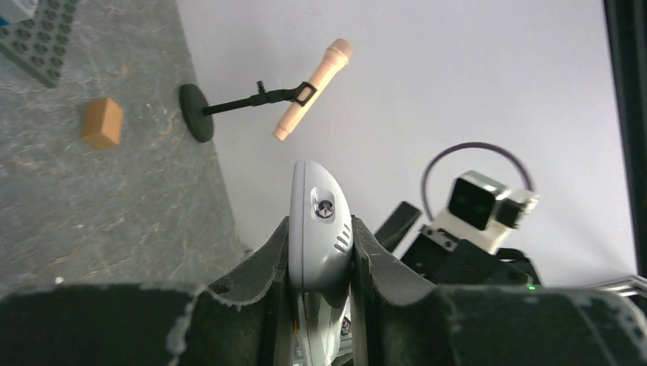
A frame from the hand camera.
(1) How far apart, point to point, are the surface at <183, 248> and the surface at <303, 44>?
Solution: Around 51.6 centimetres
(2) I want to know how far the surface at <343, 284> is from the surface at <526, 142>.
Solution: Around 82.1 centimetres
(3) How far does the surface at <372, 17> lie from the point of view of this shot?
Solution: Around 74.1 centimetres
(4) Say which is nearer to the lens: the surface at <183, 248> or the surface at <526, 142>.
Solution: The surface at <183, 248>
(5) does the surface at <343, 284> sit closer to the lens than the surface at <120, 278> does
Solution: Yes
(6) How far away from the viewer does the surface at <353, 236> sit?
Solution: Around 11.3 centimetres
